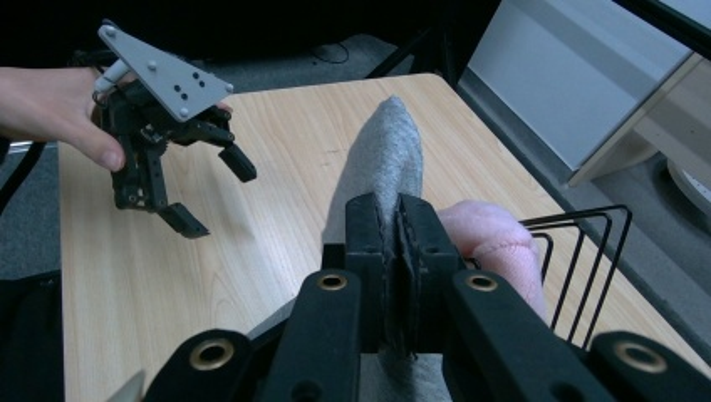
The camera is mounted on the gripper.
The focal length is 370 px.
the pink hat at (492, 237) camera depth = 21 centimetres.
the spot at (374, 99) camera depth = 60 centimetres.
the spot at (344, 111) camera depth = 57 centimetres.
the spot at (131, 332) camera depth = 32 centimetres.
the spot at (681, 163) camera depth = 115 centimetres.
